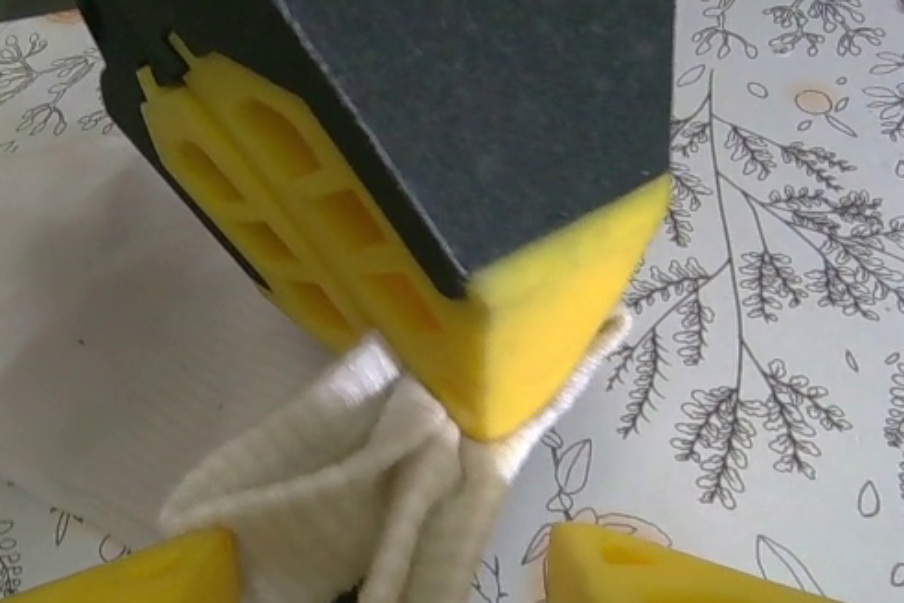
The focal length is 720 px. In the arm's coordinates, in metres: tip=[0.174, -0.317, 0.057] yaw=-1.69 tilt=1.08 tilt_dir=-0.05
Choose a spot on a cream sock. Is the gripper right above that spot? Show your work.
Cream sock: at (37, 318)
Spot straight below the gripper: (387, 562)
Gap right in the image: about -0.091 m
Gap up in the image: about 0.073 m
Image right, in the arm's axes = (cos(yaw), sin(yaw)) = (cos(-1.69), sin(-1.69)) = (-0.119, -0.993)
Image up, in the arm's axes = (-sin(yaw), cos(yaw)) = (0.993, -0.119)
Move = gap right * image right + gap up * image up = -0.091 * (-0.119, -0.993) + 0.073 * (0.993, -0.119) = (0.083, 0.082) m
Target = tip + move = (0.174, -0.317) + (0.083, 0.082) = (0.257, -0.235) m
Length of the move = sqrt(0.083^2 + 0.082^2) = 0.117 m
Lined up (within 0.02 m)? 0.117 >= 0.02, so no
